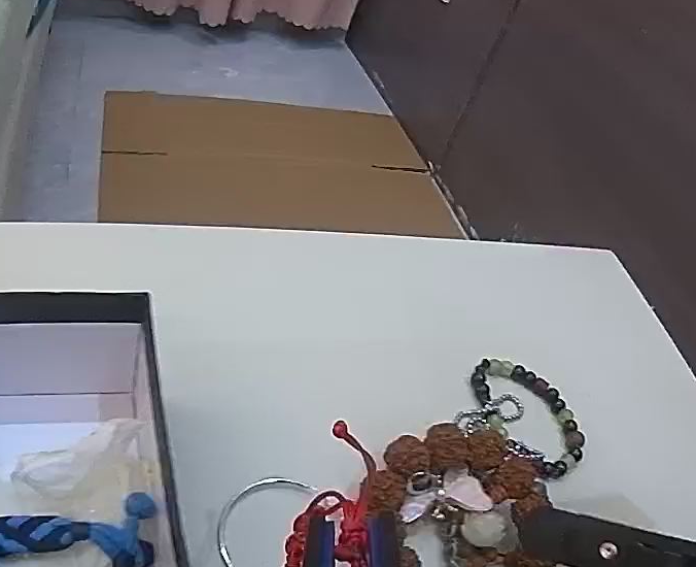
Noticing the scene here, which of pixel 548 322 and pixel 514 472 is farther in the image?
pixel 548 322

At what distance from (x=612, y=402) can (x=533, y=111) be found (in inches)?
32.66

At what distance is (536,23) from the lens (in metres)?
1.04

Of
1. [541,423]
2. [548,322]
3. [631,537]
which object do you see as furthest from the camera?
[548,322]

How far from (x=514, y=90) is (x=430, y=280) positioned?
2.836 ft

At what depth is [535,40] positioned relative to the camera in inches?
41.42

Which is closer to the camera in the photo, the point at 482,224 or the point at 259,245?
the point at 259,245

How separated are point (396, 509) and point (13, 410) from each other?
16.2 cm

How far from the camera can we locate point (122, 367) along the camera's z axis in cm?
23.5

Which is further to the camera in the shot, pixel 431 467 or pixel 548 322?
pixel 548 322

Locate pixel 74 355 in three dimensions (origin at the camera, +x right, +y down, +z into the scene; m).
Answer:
(-0.104, 0.025, 0.224)

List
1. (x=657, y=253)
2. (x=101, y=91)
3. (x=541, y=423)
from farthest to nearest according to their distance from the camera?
1. (x=101, y=91)
2. (x=657, y=253)
3. (x=541, y=423)

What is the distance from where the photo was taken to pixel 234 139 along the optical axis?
126.2 cm

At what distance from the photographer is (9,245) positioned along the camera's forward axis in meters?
0.29

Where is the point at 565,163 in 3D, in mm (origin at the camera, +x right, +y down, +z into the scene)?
(356, -204, 992)

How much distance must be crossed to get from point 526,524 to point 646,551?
52mm

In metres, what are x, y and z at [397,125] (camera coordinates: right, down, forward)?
(0.119, -0.385, 1.504)

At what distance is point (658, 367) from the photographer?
379 millimetres

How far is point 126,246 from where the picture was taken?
0.32 metres

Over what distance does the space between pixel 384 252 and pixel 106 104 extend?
107.3 cm

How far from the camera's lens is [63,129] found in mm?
1139

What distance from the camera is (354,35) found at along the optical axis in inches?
68.81

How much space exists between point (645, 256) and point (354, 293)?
2.126 feet
